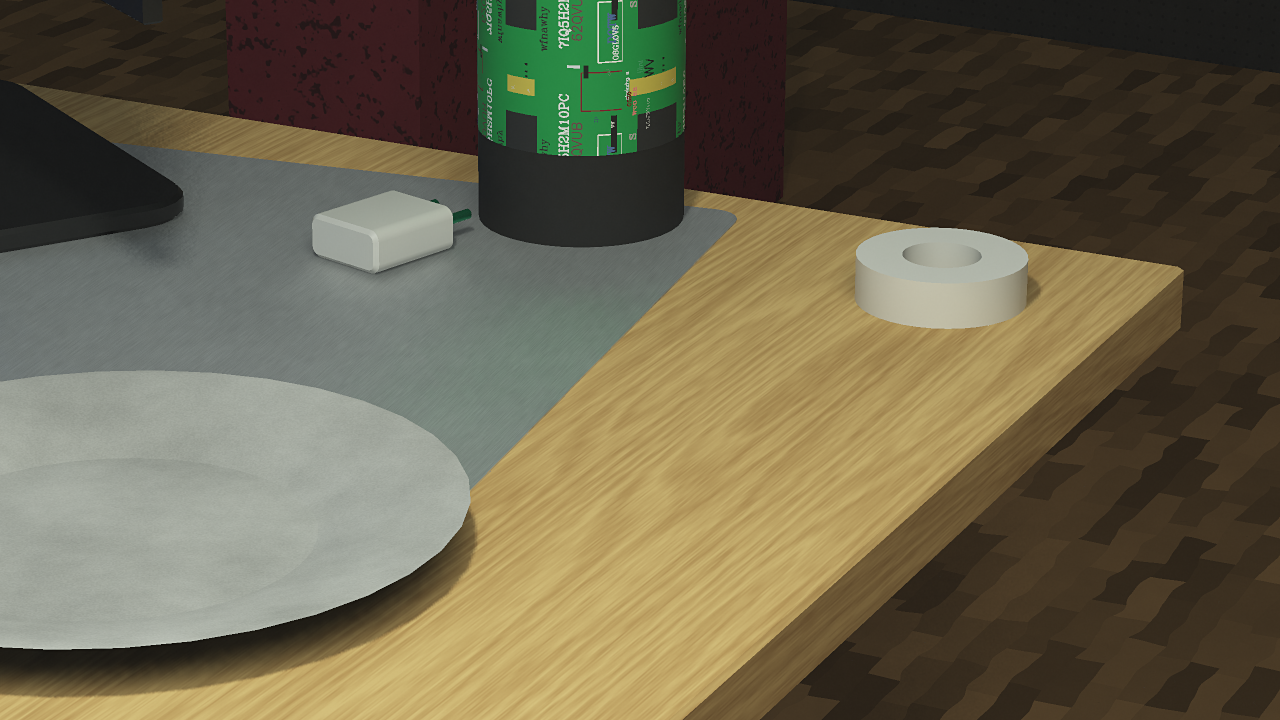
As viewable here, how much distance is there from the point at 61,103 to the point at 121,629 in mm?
628

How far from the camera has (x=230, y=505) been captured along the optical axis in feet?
4.405

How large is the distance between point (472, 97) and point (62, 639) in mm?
2023

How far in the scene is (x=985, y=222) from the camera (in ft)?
12.412

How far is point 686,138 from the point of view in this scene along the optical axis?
3610 millimetres

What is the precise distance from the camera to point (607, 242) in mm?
1619

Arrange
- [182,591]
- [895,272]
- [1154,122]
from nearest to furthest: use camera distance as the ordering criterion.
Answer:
[182,591] < [895,272] < [1154,122]

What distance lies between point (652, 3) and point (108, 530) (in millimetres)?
388

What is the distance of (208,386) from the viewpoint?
1.417 meters

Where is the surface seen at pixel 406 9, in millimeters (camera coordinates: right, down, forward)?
(-187, -281, 3107)

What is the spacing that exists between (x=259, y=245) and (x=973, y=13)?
289.7 cm

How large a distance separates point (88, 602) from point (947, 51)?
3162mm

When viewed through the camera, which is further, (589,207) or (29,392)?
(589,207)

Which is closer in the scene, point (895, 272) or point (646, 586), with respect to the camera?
point (646, 586)

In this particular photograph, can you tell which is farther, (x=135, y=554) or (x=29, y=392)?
(x=29, y=392)

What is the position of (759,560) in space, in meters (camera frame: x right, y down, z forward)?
(0.041, 0.068, 1.313)

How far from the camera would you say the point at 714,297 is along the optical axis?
5.129ft

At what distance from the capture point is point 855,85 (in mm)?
4224

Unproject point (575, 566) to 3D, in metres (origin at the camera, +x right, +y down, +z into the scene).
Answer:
(-0.022, 0.070, 1.307)

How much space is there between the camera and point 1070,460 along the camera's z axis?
320.0 cm

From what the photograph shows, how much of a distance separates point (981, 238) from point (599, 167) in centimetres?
16.2

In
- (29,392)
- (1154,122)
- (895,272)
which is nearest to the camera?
(29,392)

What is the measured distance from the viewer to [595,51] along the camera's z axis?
1589 mm
